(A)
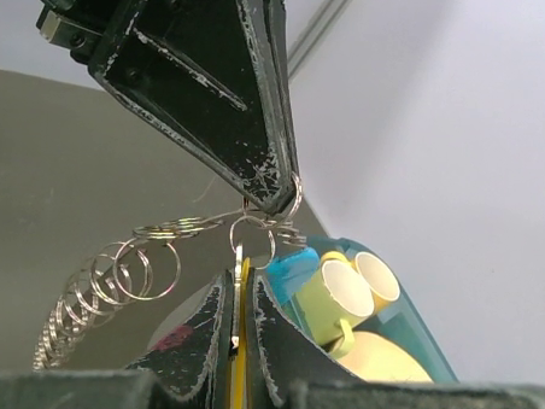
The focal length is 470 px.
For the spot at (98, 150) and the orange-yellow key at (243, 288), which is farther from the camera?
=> spot at (98, 150)
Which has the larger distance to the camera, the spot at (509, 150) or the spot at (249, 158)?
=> spot at (509, 150)
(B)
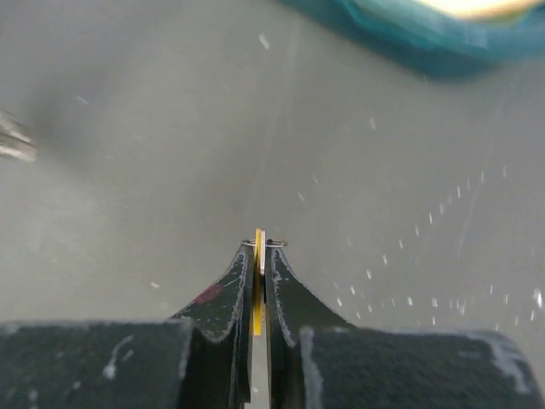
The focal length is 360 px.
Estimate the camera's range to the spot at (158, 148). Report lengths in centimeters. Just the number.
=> 28.2
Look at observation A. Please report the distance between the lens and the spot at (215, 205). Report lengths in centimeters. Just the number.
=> 73.3
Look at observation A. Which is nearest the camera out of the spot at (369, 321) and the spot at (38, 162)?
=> spot at (38, 162)
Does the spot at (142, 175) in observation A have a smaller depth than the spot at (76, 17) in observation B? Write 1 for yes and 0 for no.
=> 0
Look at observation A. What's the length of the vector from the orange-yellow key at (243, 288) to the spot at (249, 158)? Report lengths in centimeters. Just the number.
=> 5.3
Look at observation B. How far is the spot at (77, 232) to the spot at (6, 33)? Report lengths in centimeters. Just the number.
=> 20.7
